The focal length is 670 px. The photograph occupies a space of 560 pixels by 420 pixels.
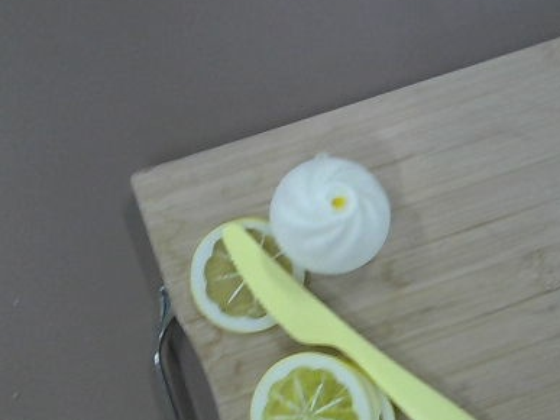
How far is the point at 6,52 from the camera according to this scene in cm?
39.2

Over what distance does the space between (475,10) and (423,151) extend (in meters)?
0.096

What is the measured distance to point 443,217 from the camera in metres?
0.355

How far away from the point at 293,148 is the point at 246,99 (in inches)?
1.69

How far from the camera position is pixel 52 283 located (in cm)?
36.2

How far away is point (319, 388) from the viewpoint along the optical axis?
32.0cm

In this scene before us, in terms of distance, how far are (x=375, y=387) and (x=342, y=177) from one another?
10.4 cm

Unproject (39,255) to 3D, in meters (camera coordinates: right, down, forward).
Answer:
(-0.128, 0.025, 0.365)

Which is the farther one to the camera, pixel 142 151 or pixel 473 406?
pixel 142 151

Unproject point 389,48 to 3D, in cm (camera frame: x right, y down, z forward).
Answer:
(6.3, -9.2, 38.9)

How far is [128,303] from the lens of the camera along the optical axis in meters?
0.358

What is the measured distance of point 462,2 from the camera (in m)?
0.395

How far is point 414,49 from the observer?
1.276ft

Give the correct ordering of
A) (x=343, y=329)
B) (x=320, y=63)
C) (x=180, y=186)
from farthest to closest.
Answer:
(x=320, y=63) > (x=180, y=186) > (x=343, y=329)

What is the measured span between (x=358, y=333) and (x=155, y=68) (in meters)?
0.186

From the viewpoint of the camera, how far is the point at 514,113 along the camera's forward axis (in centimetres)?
36.7

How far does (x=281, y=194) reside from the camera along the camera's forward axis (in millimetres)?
328

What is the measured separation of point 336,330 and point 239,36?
0.580ft

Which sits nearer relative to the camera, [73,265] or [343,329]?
[343,329]

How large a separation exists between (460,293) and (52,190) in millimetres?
226

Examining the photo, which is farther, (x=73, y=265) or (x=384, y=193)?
(x=73, y=265)

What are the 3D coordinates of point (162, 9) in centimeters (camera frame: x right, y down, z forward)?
(-6.7, -11.4, 39.6)

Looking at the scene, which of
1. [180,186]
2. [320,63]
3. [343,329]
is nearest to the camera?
[343,329]
